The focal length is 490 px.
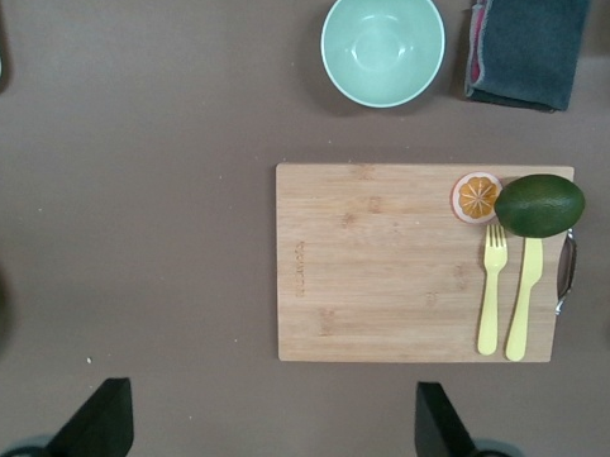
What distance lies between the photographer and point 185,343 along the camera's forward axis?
0.61 meters

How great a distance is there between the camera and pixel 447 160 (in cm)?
54.3

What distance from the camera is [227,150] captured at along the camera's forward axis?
0.55 m

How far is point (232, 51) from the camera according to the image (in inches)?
20.60

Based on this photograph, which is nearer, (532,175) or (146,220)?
(532,175)

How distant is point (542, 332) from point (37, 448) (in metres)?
0.58

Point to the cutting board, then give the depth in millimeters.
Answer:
(415,263), 561 millimeters

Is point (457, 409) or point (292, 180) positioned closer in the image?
point (292, 180)

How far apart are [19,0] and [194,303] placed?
1.260 feet

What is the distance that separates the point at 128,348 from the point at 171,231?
164 mm

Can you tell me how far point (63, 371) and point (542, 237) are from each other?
0.59 meters

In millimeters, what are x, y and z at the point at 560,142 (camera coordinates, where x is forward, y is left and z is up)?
(534, -283, 96)

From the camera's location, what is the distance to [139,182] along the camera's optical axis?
0.56 metres

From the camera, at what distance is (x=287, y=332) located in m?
0.59

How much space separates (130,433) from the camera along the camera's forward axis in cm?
15.3

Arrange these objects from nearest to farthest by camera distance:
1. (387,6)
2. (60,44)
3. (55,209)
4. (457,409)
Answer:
(387,6) < (60,44) < (55,209) < (457,409)

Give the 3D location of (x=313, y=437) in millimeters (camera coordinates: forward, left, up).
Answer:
(635, -11, -269)

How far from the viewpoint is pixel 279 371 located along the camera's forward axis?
61.4 centimetres
